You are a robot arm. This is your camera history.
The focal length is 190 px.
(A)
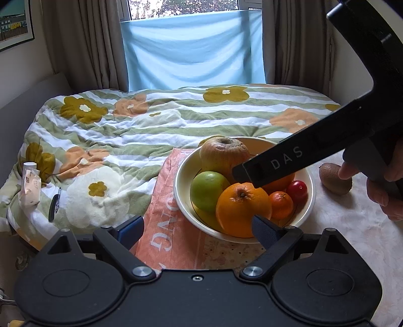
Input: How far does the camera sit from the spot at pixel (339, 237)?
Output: About 0.076 metres.
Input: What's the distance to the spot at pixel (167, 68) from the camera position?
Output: About 1.327 metres.
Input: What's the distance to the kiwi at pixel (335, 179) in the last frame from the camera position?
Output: About 0.235 metres.
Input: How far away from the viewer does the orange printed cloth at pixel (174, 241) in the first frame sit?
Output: About 0.227 metres.
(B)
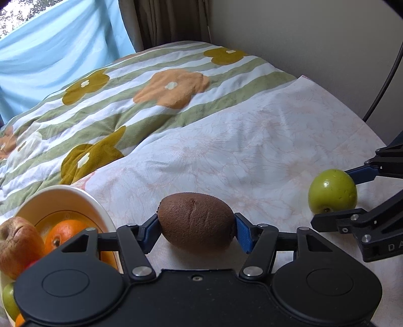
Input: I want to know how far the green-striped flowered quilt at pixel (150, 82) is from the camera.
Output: About 0.670 metres.
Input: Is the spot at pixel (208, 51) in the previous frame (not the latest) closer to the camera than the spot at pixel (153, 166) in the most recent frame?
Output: No.
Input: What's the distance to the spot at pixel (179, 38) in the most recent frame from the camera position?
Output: About 1.067 metres.
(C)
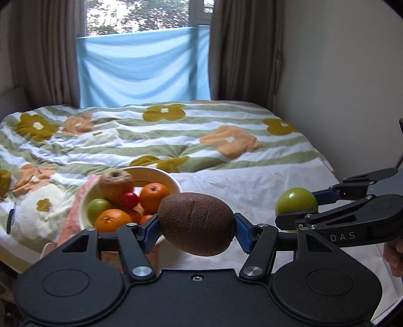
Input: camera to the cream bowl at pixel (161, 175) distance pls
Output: About 0.374 metres.
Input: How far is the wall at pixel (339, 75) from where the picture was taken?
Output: About 0.686 metres.
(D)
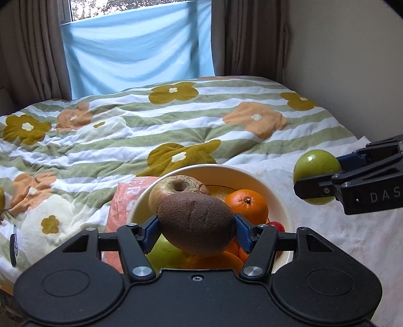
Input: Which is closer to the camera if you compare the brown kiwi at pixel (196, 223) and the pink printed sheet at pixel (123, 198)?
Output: The brown kiwi.
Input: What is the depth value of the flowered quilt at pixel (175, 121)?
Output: About 0.763 metres.
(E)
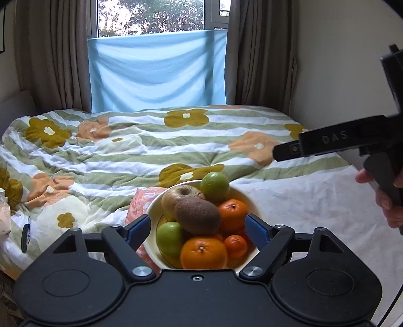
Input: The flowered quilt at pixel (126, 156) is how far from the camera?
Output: About 0.814 metres.
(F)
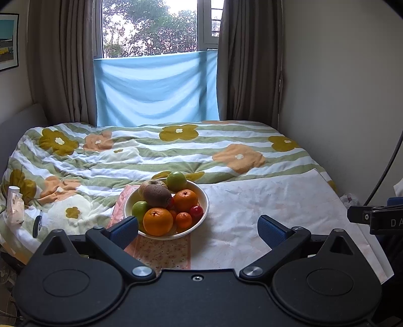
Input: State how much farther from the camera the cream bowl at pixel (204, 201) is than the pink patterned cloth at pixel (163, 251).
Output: About 0.082 metres.
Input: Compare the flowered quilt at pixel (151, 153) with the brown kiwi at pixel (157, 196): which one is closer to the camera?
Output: The brown kiwi.
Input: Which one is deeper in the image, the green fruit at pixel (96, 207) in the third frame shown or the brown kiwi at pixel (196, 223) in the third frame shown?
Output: The green fruit.
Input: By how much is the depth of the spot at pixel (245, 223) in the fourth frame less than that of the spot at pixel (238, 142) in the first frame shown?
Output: 0.150 metres.
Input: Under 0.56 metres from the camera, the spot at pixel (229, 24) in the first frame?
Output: No.
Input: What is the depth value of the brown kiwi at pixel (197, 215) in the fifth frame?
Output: About 0.238 metres.
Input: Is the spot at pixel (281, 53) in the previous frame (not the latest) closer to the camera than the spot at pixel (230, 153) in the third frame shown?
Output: No.
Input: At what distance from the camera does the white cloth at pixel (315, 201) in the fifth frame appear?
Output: About 0.356 metres.
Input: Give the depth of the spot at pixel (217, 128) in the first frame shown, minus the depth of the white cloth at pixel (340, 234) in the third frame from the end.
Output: 0.567 metres.
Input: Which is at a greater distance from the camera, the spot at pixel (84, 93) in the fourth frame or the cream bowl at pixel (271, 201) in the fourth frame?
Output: The spot at pixel (84, 93) in the fourth frame.
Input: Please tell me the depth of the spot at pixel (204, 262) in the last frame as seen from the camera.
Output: About 0.337 metres.
